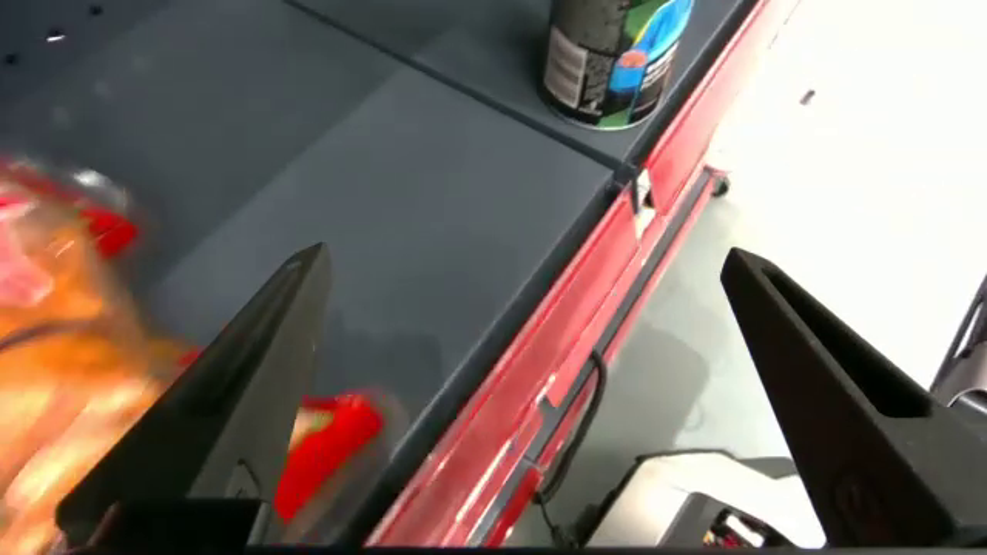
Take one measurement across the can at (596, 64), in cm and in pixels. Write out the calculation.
True span: about 6.0 cm
Edges: (545, 64), (670, 64)
Apparent span = 670 - 545 = 125 px
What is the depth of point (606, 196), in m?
0.252
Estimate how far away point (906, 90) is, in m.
1.578
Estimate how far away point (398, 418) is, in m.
0.195
